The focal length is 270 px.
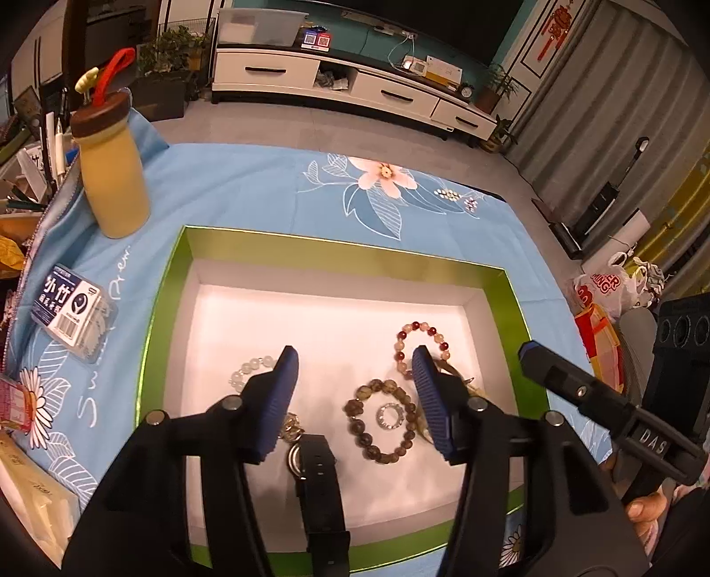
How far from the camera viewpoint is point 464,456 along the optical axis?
6.2cm

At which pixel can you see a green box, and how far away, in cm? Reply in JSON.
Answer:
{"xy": [164, 311], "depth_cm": 13.3}

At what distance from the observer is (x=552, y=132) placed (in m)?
1.67

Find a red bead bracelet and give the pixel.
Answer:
(422, 342)

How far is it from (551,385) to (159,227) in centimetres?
34.4

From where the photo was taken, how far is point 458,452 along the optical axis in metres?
0.06

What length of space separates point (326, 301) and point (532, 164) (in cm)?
264.1

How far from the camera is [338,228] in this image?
0.986 ft

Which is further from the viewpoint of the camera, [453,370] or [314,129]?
[314,129]

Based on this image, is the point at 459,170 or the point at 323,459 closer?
the point at 323,459

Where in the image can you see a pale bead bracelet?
[249, 371]

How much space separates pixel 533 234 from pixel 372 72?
1.44m

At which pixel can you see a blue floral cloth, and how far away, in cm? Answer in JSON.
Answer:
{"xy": [266, 187], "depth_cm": 30.0}

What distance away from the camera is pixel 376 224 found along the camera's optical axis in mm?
324

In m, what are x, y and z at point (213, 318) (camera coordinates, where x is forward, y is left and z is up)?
(0.198, 0.114, -0.030)

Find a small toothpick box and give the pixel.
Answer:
[73, 315]

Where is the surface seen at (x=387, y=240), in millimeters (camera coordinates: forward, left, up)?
(314, -38, 47)

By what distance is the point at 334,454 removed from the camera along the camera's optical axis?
0.17 m

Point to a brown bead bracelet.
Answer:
[384, 422]

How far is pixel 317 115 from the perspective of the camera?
143.0 centimetres

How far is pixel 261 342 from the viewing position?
20.2cm

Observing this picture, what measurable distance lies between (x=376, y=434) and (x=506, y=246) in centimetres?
36.8

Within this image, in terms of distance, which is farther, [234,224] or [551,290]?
[551,290]
